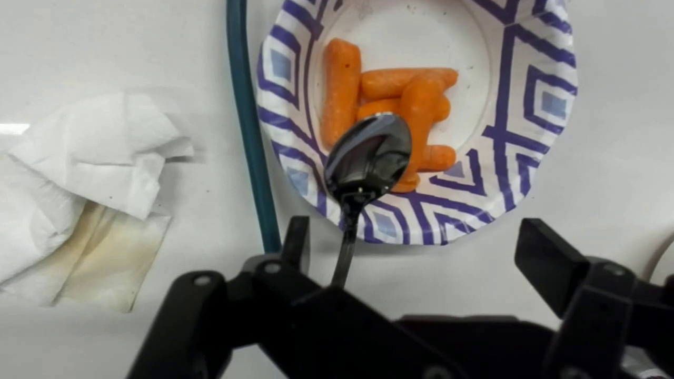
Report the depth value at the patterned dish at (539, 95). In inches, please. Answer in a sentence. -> From where the picture was taken, the patterned dish at (539, 95) is about 7.1 inches away.
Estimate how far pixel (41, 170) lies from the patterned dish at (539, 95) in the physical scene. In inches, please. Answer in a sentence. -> The patterned dish at (539, 95) and pixel (41, 170) sit about 8.6 inches from each other.
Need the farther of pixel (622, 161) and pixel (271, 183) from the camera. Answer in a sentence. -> Between pixel (622, 161) and pixel (271, 183), the greater distance from the camera belongs to pixel (622, 161).
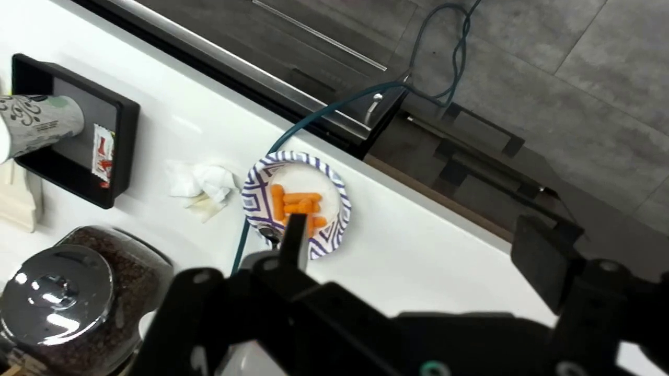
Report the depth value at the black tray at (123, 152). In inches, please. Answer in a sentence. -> From where the picture was taken, the black tray at (123, 152) is about 21.2 inches away.
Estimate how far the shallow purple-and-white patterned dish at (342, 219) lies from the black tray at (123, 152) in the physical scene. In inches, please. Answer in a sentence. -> The black tray at (123, 152) and the shallow purple-and-white patterned dish at (342, 219) sit about 12.8 inches from each other.
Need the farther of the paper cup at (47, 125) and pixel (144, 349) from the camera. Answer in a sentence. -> Between the paper cup at (47, 125) and pixel (144, 349), the greater distance from the camera belongs to the paper cup at (47, 125).
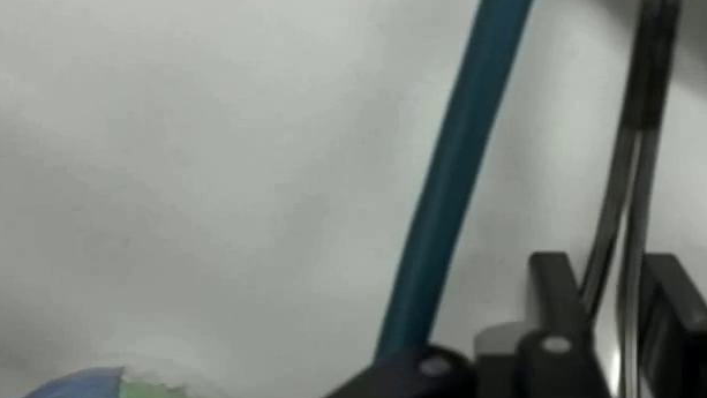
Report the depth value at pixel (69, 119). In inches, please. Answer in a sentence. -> From where the picture was taken, pixel (69, 119) is about 7.4 inches away.
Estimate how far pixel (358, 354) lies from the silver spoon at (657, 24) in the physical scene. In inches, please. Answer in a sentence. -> The silver spoon at (657, 24) and pixel (358, 354) sit about 3.8 inches from each other.
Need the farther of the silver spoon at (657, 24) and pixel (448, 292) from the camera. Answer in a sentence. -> Between the silver spoon at (657, 24) and pixel (448, 292), the greater distance from the camera belongs to pixel (448, 292).
